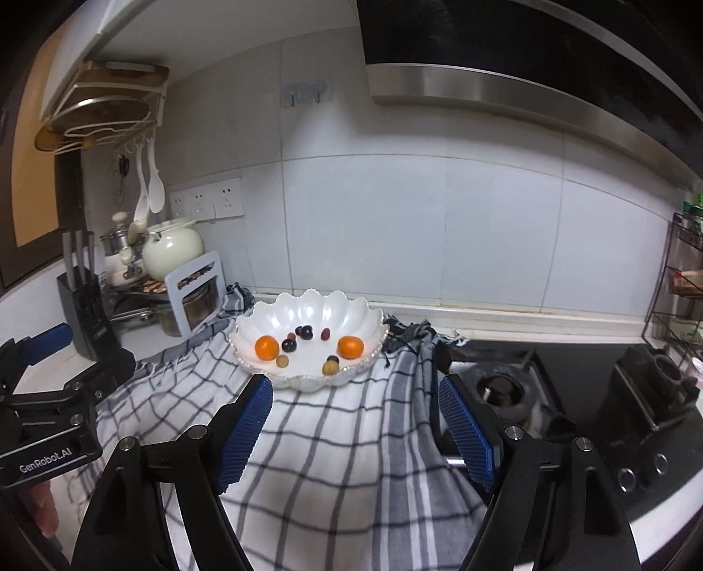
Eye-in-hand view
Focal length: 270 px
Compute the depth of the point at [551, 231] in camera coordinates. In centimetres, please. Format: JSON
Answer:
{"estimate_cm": 44.6}
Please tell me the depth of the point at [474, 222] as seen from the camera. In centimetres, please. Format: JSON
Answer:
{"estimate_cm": 48.1}
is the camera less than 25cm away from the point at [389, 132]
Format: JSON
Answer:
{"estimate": false}
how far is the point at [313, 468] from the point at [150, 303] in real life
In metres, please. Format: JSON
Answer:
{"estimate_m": 0.520}
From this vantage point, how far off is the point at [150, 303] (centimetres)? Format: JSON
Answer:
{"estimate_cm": 50.2}
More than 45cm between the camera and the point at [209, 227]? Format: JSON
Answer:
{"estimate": true}
